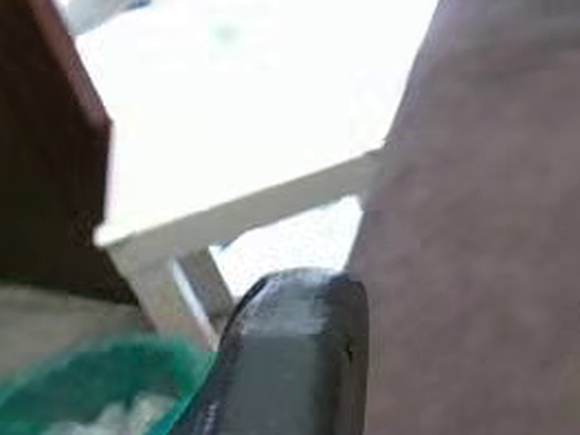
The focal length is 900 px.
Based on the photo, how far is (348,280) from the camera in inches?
3.77

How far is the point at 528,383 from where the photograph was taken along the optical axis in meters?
0.32

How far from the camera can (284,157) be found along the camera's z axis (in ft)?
3.31

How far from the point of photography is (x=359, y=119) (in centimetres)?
102.8

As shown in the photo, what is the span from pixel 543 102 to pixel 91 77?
829 mm

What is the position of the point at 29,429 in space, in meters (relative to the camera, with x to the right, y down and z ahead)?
(-0.264, 0.219, 0.961)

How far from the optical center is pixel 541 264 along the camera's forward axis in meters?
0.38

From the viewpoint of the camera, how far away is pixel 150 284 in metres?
1.01

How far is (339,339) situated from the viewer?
0.08 meters

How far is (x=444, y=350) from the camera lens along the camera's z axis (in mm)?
351

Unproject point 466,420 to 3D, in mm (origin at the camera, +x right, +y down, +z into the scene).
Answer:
(65, 74, 319)

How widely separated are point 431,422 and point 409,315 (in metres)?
0.07

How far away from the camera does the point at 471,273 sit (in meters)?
0.39

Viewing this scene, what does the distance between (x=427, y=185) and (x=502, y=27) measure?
212 mm

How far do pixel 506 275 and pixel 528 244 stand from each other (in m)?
0.02

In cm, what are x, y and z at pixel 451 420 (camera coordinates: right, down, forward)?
(6.0, 7.5, 32.2)
